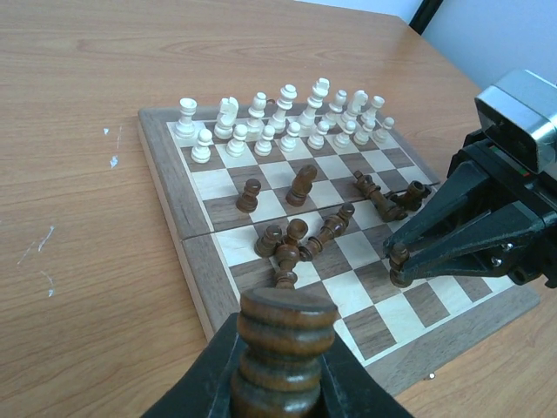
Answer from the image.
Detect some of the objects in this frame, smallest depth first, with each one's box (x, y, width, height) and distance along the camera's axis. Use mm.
1. wooden chess board: [139, 108, 399, 286]; 257 mm
2. white chess piece: [191, 129, 21, 35]; 277 mm
3. white chess piece: [214, 97, 25, 43]; 288 mm
4. white chess piece: [174, 98, 24, 41]; 291 mm
5. white chess piece: [226, 125, 22, 33]; 295 mm
6. white chess piece: [254, 125, 21, 32]; 307 mm
7. white chess piece: [268, 84, 30, 49]; 308 mm
8. white chess piece: [246, 92, 20, 49]; 317 mm
9. white chess piece: [279, 122, 22, 30]; 321 mm
10. white chess piece: [297, 78, 33, 59]; 324 mm
11. white chess piece: [307, 120, 23, 30]; 336 mm
12. white chess piece: [333, 120, 23, 28]; 351 mm
13. white chess piece: [322, 90, 25, 39]; 365 mm
14. white chess piece: [372, 117, 22, 26]; 381 mm
15. white chess piece: [361, 96, 24, 28]; 382 mm

